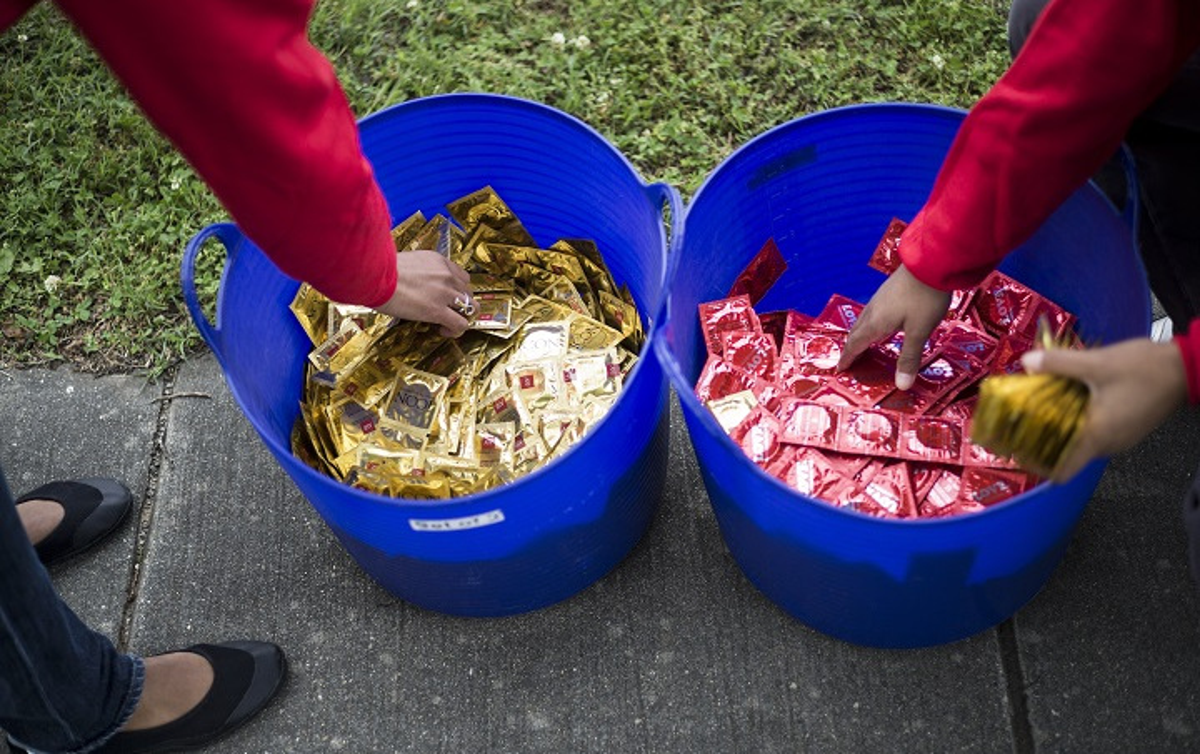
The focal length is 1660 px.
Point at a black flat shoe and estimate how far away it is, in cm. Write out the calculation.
Position in the image: (80, 514)
Endpoints: (34, 547), (124, 486)
Size in pixels = √((124 − 34)² + (547 − 486)²) = 109 px
Actual size ≈ 11.5 cm
Distance = focal length × actual size / size in pixels = 1660 × 11.5 / 109 = 175.1 cm
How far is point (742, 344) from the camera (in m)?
1.692
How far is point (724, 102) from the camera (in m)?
2.072
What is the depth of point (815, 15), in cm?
215.3
